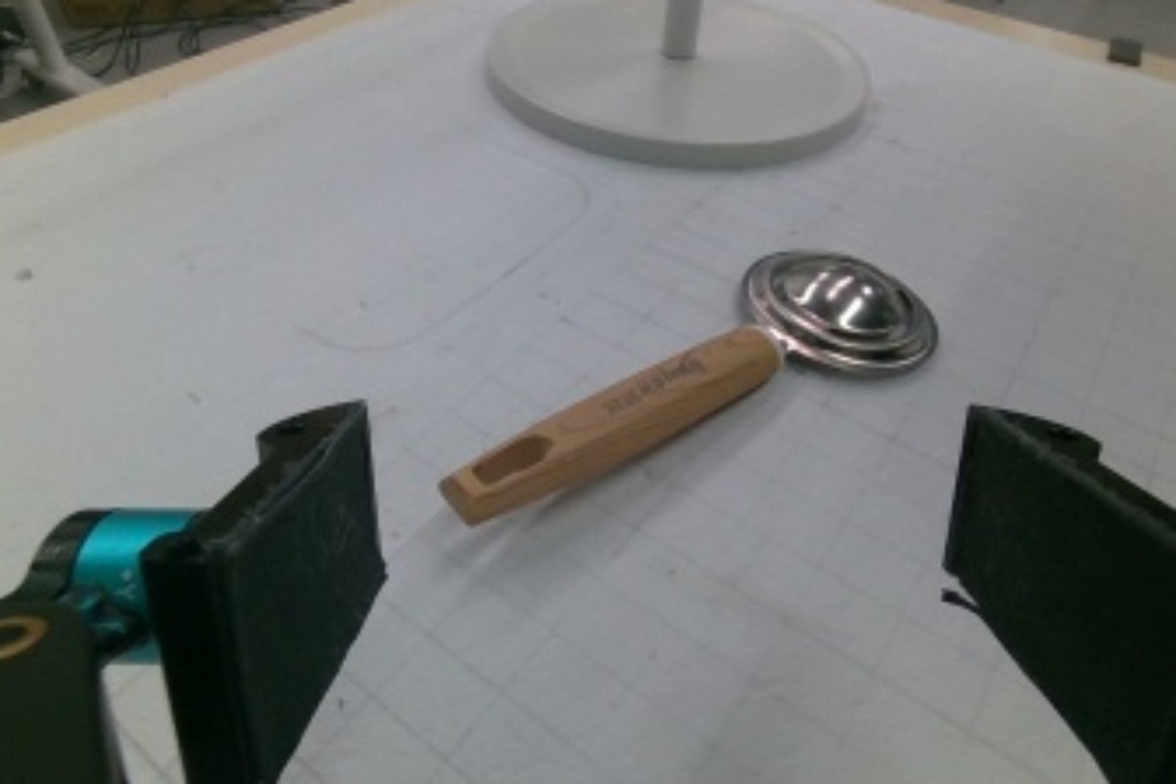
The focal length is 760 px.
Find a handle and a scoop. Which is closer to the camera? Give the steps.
Handle: at (579, 442), depth ≈ 20.6 cm
Scoop: at (841, 316), depth ≈ 27.4 cm
Depths: 20.6 < 27.4
Closer: handle
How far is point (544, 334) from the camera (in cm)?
27.1
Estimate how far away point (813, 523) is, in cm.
22.1
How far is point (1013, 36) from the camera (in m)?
0.502
